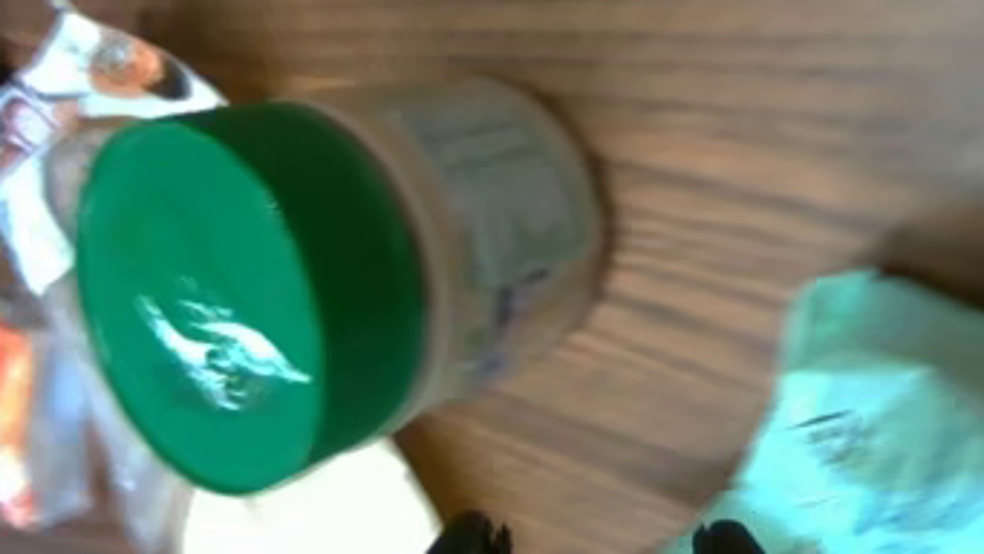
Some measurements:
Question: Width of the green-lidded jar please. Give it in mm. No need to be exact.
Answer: About 59mm.

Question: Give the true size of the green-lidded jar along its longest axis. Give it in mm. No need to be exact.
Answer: About 100mm.

